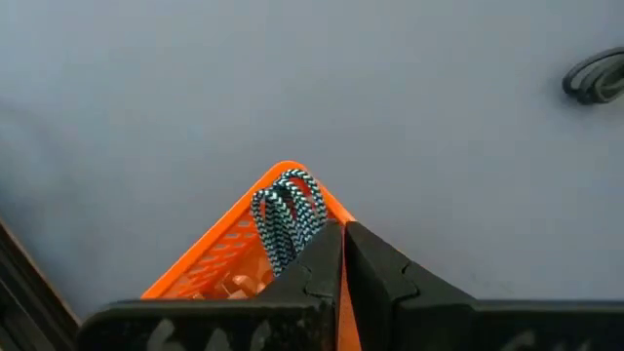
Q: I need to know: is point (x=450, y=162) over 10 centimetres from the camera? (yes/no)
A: Yes.
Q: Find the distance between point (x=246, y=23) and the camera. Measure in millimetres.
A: About 183 millimetres.
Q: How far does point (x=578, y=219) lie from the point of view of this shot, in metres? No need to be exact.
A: About 0.19 metres.
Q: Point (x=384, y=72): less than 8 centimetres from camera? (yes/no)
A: No.
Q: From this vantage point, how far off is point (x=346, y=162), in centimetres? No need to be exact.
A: About 18 centimetres.
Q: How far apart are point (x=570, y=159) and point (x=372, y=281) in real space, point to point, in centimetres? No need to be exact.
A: About 19 centimetres.
